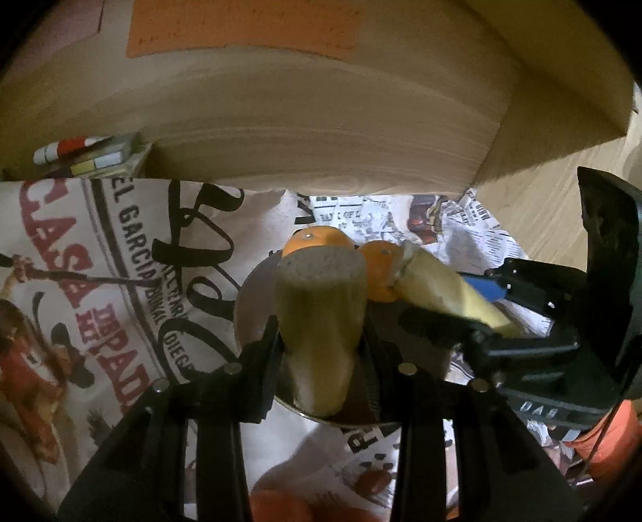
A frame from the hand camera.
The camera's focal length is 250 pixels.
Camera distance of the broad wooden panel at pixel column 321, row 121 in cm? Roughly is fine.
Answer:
23
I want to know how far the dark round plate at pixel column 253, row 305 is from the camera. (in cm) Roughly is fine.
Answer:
20
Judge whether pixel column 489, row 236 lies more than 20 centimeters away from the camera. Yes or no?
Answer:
Yes.
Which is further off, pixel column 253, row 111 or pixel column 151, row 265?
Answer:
pixel column 253, row 111
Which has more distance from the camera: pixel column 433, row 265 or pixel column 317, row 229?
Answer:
pixel column 317, row 229
